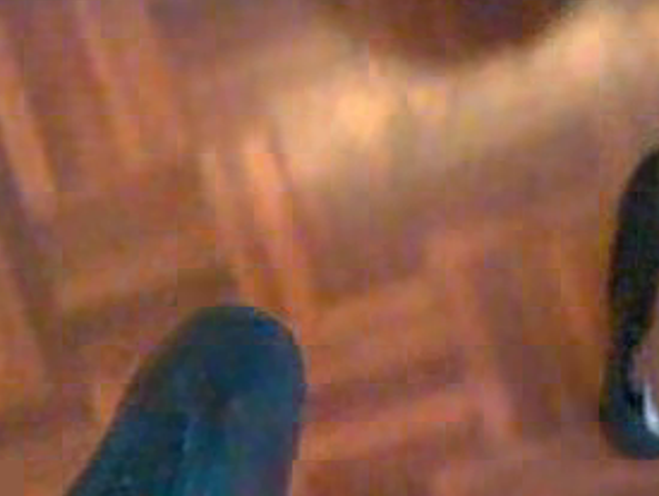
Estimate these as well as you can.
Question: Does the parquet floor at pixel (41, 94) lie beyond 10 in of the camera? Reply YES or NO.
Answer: YES

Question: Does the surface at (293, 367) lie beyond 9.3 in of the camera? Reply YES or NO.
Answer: NO

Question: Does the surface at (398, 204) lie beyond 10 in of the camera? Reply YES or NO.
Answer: YES

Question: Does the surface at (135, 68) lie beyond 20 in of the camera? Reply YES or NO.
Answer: YES

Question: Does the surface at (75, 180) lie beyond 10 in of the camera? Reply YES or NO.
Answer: YES

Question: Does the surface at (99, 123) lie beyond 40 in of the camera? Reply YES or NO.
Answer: NO

